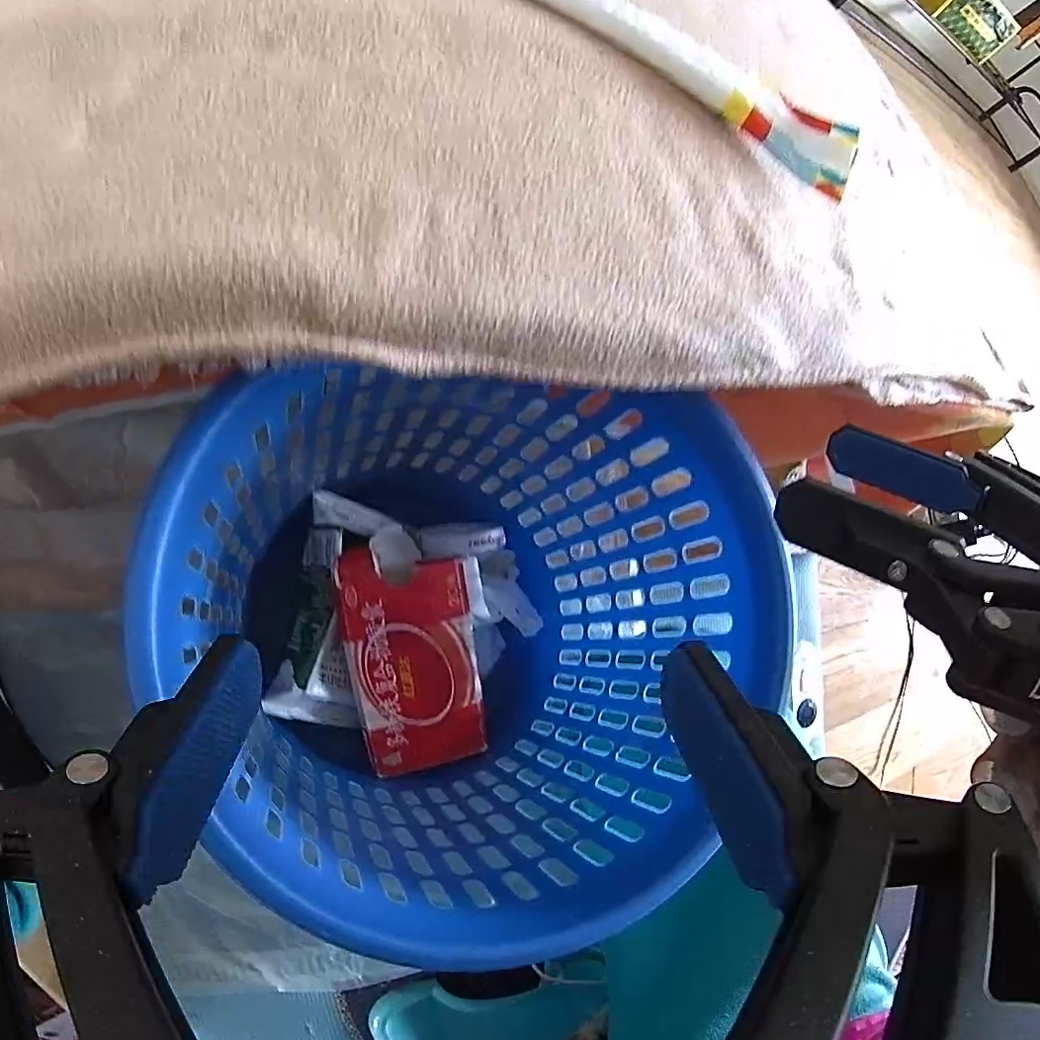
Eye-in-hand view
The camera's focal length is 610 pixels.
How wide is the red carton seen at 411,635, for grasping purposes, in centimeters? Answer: 7.9 cm
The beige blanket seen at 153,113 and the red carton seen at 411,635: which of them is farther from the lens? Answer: the red carton
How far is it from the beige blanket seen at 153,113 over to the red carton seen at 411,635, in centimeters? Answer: 30.6 cm
